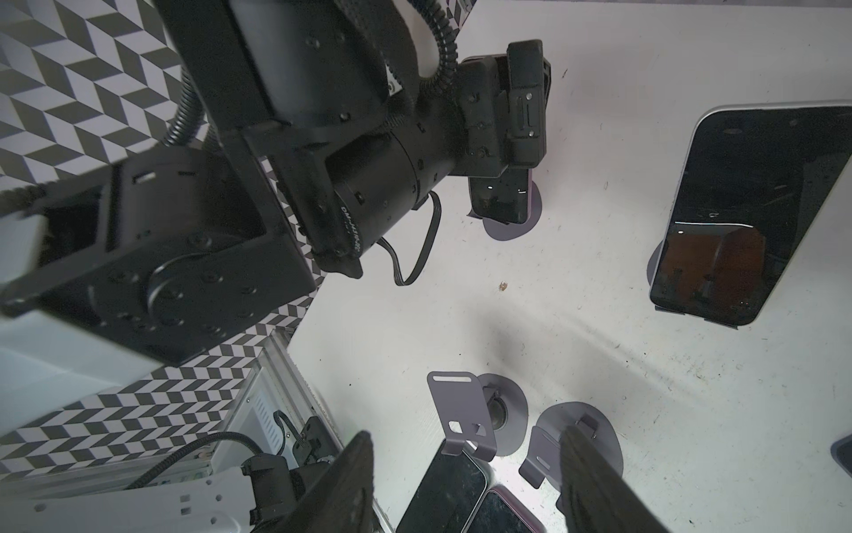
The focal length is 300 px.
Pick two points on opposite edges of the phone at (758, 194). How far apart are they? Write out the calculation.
True size ≈ 14.1 cm
Edges: (721, 323), (784, 104)
Apparent size = sqrt((784 - 721)^2 + (323 - 104)^2) = 228 px
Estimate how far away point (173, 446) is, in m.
0.58
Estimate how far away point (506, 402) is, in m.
0.34
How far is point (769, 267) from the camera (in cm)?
19.8
